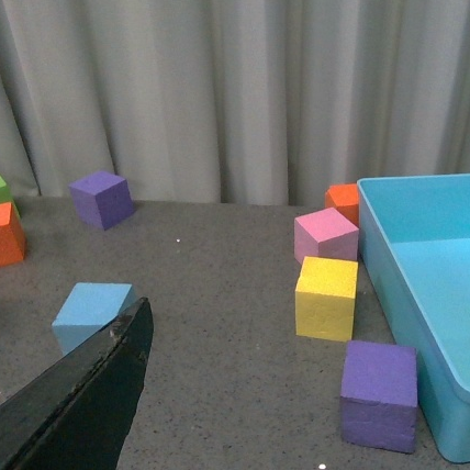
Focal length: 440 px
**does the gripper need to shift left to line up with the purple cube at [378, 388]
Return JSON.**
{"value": false}

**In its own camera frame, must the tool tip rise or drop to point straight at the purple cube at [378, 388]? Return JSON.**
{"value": "down"}

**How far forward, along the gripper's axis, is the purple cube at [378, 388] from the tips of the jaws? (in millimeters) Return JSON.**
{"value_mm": 151}

